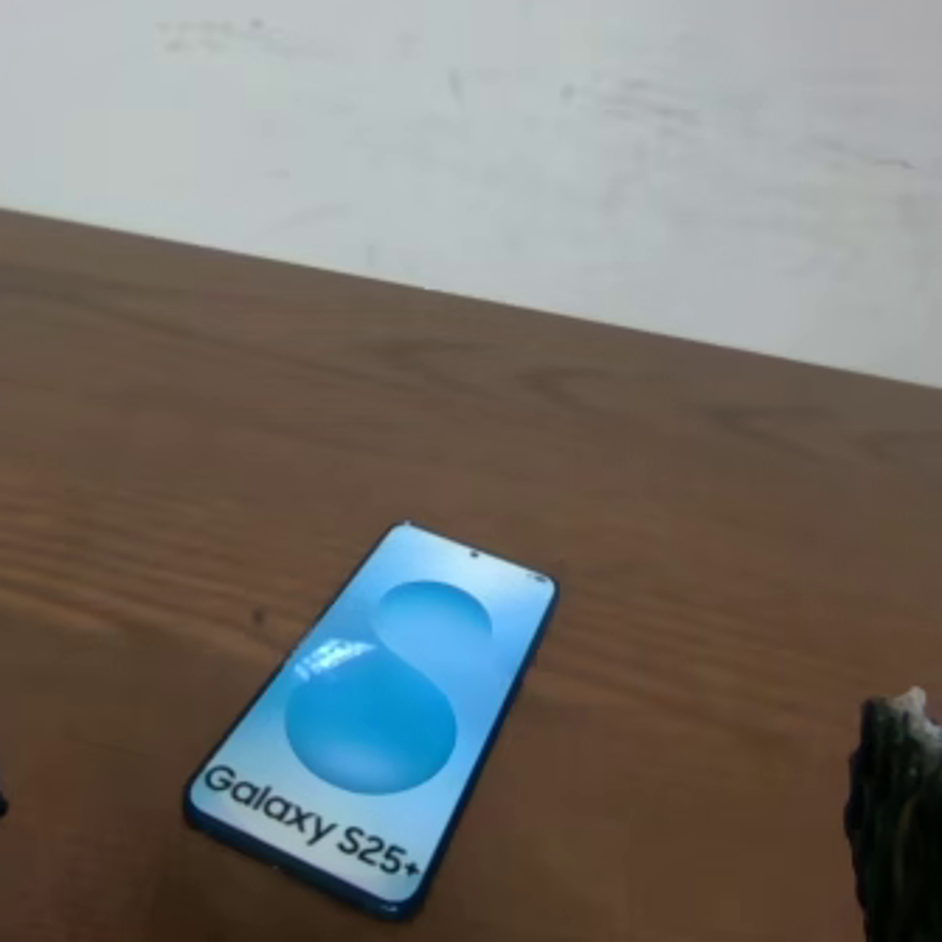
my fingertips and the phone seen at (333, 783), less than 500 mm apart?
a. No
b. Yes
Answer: b. Yes
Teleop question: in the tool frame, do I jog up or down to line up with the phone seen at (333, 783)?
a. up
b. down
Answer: b. down
